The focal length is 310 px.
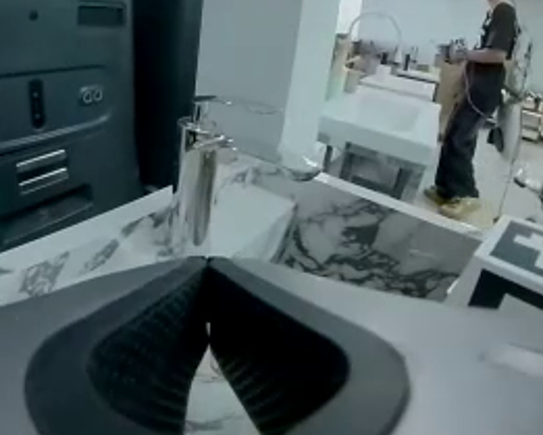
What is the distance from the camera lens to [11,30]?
1.044ft

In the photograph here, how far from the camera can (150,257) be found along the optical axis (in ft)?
1.091

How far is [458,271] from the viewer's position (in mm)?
419

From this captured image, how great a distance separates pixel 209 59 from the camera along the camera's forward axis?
61.1 centimetres

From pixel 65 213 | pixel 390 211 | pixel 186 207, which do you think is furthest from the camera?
pixel 65 213

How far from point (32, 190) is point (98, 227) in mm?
336

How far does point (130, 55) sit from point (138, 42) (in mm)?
308

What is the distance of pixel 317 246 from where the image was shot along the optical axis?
0.518 m

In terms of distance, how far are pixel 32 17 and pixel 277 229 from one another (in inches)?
20.28

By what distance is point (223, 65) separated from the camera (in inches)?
23.56

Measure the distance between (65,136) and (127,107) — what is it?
0.171m

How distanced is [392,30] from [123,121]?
5415 millimetres

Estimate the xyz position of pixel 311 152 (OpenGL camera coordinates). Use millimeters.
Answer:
(101, 157, -785)

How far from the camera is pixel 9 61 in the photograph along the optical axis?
0.342 m

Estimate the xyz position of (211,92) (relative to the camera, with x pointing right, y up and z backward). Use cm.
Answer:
(-13.0, 27.2, -64.5)

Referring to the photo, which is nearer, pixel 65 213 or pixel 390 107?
pixel 65 213

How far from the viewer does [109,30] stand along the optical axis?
18.89 inches

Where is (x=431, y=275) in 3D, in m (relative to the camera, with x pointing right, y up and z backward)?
(0.218, -0.088, -0.440)

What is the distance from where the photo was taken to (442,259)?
424mm

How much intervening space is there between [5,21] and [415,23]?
561.8cm

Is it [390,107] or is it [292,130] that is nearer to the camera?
[292,130]

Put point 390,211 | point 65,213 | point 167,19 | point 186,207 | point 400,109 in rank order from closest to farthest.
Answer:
point 186,207, point 390,211, point 65,213, point 167,19, point 400,109

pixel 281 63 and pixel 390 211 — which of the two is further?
pixel 281 63
